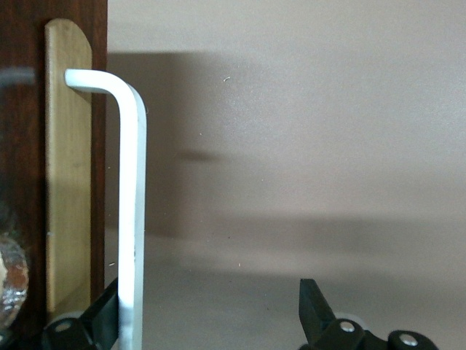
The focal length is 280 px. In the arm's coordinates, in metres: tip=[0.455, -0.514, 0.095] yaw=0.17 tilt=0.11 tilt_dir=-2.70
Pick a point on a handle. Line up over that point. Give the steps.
Handle: at (88, 80)
Where the gripper would land: (236, 230)
Offset right in the picture ≈ -0.049 m
Offset up in the picture ≈ 0.111 m
Picture right, in the arm's axes = (cos(yaw), sin(yaw)) = (cos(0.17), sin(0.17)) = (0.986, 0.169)
Picture up, in the arm's axes = (-sin(yaw), cos(yaw)) = (-0.169, 0.986)
Move = offset right * picture right + offset up * picture up = -0.049 * (0.986, 0.169) + 0.111 * (-0.169, 0.986) = (-0.067, 0.101) m
Target = tip + move = (0.455, -0.514) + (-0.067, 0.101) = (0.388, -0.413) m
Distance to move = sqrt((-0.067)^2 + 0.101^2) = 0.121 m
Already lined up (within 0.02 m)? 0.121 >= 0.02, so no
